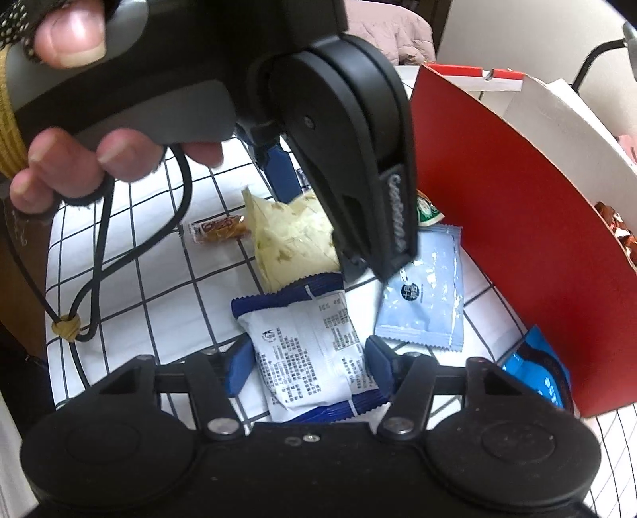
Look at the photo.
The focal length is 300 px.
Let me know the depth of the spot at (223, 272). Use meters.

0.195 m

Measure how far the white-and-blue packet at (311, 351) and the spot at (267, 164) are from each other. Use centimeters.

10.1 cm

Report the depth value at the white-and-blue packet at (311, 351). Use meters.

0.135 m

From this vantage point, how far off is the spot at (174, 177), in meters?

0.236 m

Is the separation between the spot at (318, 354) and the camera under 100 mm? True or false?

False

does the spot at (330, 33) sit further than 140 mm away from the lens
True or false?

False

